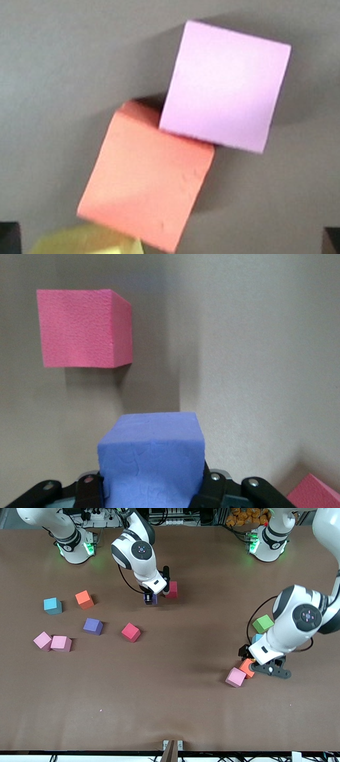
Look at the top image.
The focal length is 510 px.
The distance between the lens and the crowded orange cube seen at x=147, y=175 is 11.2 in.
The estimated width of the crowded orange cube seen at x=147, y=175 is 2.3 in.
